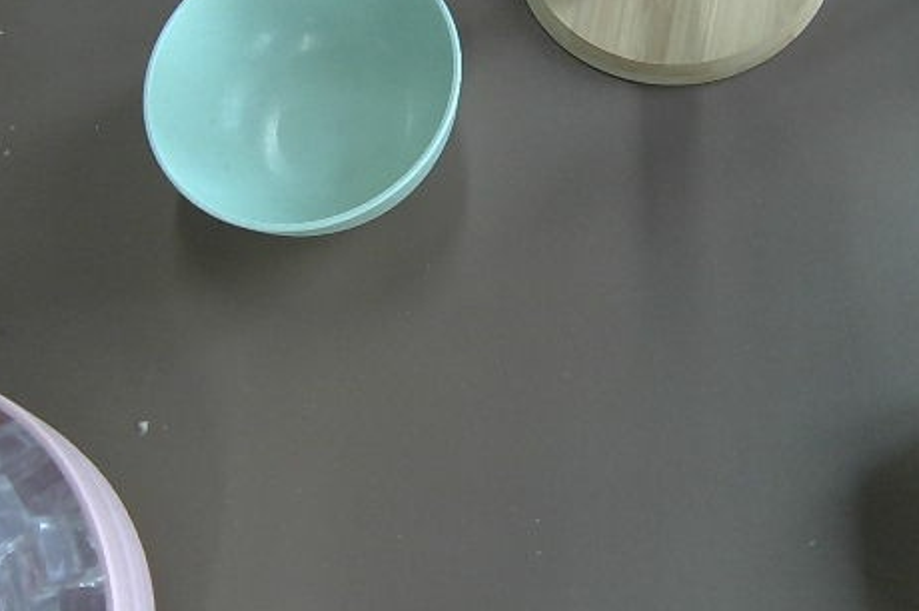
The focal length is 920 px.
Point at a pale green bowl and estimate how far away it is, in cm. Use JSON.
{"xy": [304, 74], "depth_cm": 43.0}
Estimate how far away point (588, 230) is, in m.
0.405
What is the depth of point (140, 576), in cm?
31.8
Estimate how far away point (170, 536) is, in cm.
38.3
